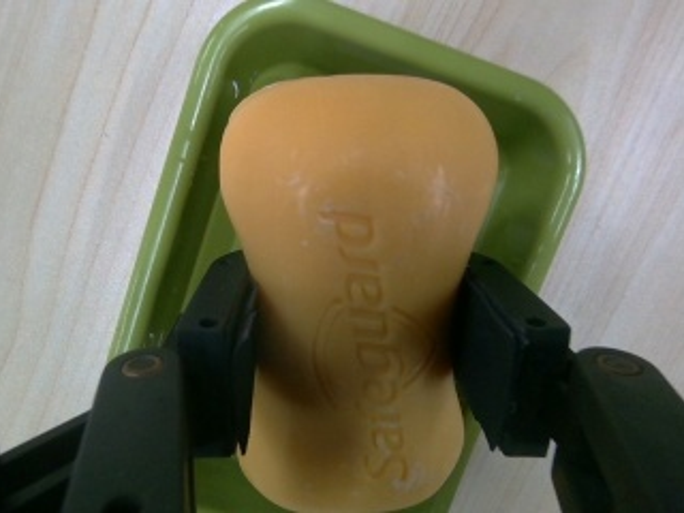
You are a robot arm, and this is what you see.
(1) Which is nearest the camera out of point (353,52) and the orange soap @ (358,266)?
Solution: orange soap @ (358,266)
(2) What is the distance between the green dish @ (176,214) and the orange soap @ (358,266), measured point to point, in metres?
Solution: 0.050
(3) Please determine how far apart point (670,298) and point (353,52) are. Give it in metres.
Solution: 0.129
(4) Please verify whether the lens is less than 0.2 m from the green dish @ (176,214). (yes/no)
Solution: yes
(5) For my depth test, please say which of point (261,278) and point (199,103) is the farther object.
Solution: point (199,103)
(6) Roughly how far is point (614,242) from point (48,45) in the actual scene, in metres?
Solution: 0.181
